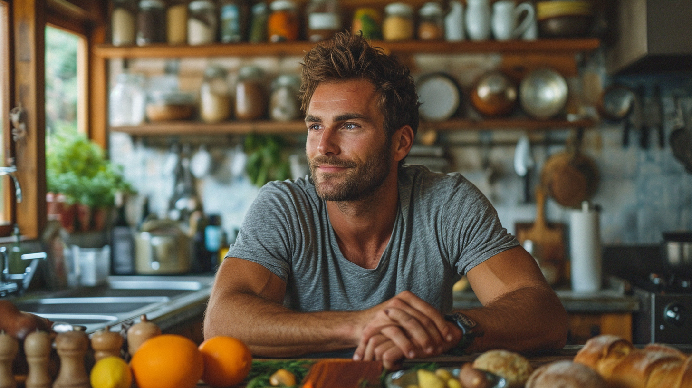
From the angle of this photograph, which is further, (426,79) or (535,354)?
(426,79)

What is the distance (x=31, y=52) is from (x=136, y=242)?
3.07 feet

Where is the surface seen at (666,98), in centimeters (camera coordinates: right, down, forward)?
(162, -49, 278)

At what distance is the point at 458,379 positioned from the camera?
0.68m

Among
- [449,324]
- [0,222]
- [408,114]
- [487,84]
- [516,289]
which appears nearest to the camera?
[449,324]

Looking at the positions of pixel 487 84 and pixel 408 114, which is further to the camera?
pixel 487 84

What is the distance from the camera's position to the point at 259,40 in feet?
8.98

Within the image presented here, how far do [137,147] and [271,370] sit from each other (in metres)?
2.39

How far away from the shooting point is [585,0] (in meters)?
2.80

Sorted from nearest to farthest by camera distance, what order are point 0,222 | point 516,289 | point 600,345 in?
point 600,345, point 516,289, point 0,222

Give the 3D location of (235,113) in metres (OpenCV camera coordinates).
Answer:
(-0.56, -0.41, 2.81)

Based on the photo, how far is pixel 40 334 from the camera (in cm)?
71

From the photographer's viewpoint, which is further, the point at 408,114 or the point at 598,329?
the point at 598,329

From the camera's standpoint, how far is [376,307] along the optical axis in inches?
40.9

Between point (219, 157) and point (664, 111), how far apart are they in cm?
231

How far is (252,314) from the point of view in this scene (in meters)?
1.11

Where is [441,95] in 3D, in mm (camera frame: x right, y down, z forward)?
(484, -498, 2768)

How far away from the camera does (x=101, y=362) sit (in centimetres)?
71

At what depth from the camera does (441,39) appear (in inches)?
105

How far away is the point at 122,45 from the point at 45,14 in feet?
1.35

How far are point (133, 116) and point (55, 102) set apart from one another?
0.36 meters

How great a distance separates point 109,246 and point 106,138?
642 millimetres

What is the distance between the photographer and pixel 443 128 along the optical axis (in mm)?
2699
